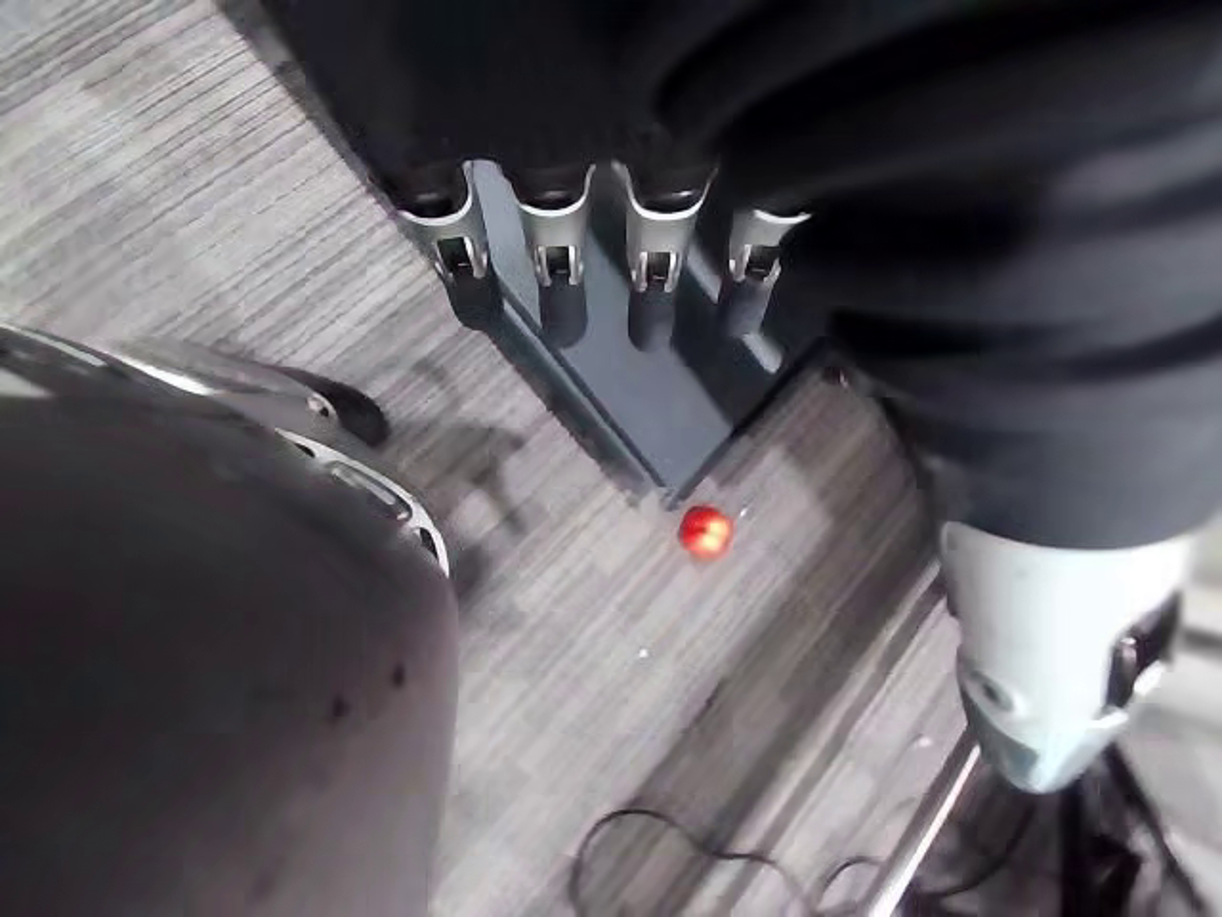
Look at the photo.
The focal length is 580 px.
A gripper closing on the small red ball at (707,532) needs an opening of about six centimetres.
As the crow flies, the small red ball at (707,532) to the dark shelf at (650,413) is twenty centimetres.
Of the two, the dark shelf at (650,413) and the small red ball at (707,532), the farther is the small red ball.
